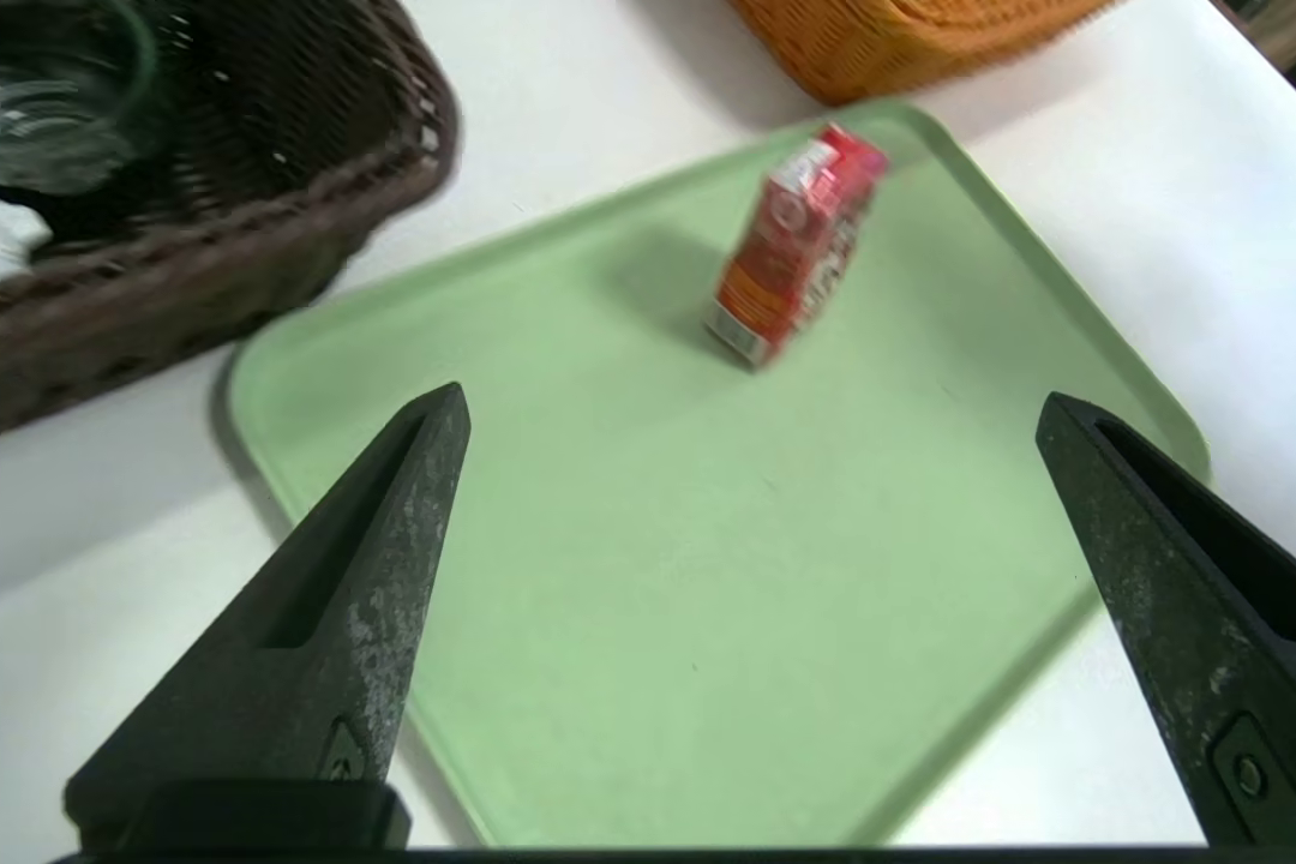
[request] From where this photo was taken, how far away is the red carton, in centimetres? No need to be exact. Return JSON.
[reply] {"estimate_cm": 28}
[request] Please, the length of the red carton, in centimetres? No need to be exact. Return JSON.
[reply] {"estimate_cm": 10}
